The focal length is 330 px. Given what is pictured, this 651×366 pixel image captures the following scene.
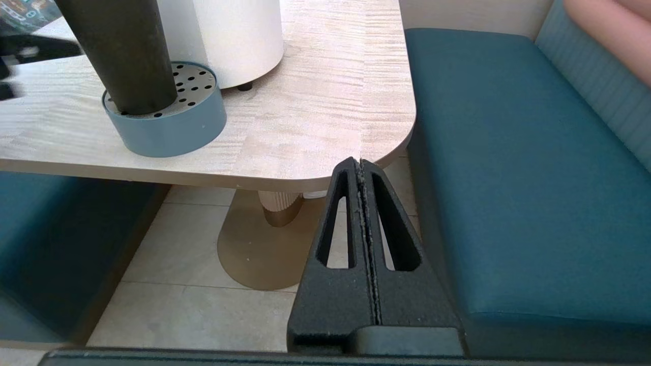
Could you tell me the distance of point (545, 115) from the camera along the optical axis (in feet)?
2.549

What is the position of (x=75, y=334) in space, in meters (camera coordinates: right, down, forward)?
(-0.628, 0.379, 0.812)

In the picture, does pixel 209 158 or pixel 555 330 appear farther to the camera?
pixel 555 330

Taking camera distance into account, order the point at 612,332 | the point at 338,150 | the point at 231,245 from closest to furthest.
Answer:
the point at 338,150
the point at 612,332
the point at 231,245

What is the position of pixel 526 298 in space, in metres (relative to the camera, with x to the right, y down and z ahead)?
(0.291, 0.167, 0.470)

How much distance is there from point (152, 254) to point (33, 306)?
0.356m

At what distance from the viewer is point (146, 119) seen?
0.310 meters

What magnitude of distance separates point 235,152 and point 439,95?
0.675 metres

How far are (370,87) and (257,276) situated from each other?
0.759 m

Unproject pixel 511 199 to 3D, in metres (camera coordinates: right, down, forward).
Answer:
(0.340, 0.028, 0.598)

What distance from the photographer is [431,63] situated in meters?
0.973

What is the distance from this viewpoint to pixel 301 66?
0.456 metres

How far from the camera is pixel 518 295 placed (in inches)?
18.59

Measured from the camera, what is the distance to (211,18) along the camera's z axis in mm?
359

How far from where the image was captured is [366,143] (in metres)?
0.337

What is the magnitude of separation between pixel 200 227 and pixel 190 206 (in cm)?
11.0

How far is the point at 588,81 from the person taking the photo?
890 mm

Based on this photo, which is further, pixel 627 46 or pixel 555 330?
pixel 627 46

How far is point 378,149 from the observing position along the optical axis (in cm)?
33.0

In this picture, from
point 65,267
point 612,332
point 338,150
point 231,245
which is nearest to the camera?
point 338,150

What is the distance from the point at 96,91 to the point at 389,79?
0.373 metres

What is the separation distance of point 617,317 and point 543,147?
363 mm

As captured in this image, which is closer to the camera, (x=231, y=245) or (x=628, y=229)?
(x=628, y=229)
